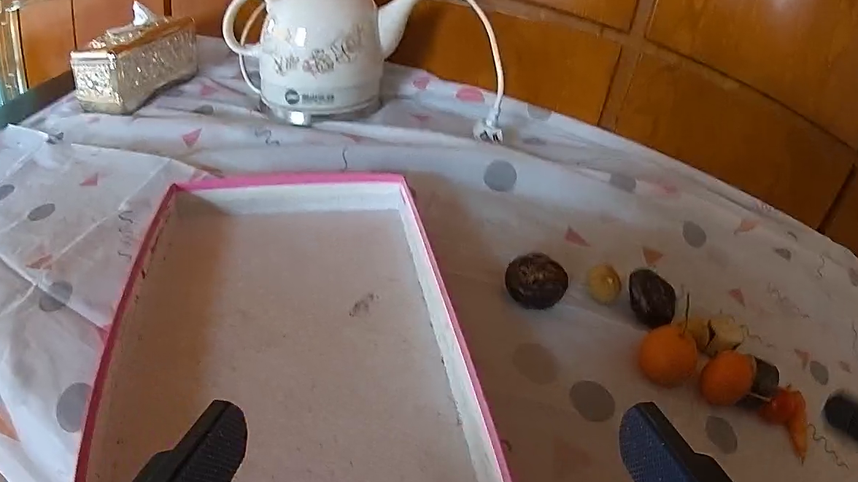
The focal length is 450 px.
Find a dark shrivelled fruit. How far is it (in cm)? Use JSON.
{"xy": [535, 278], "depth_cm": 29.4}
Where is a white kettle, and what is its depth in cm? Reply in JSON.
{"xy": [324, 48], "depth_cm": 42.5}
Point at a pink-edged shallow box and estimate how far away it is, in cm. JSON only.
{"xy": [295, 298], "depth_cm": 27.3}
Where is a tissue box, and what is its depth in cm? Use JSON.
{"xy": [149, 55], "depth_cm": 46.6}
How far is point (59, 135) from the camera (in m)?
0.41
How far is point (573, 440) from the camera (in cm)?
22.7
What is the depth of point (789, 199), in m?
0.49
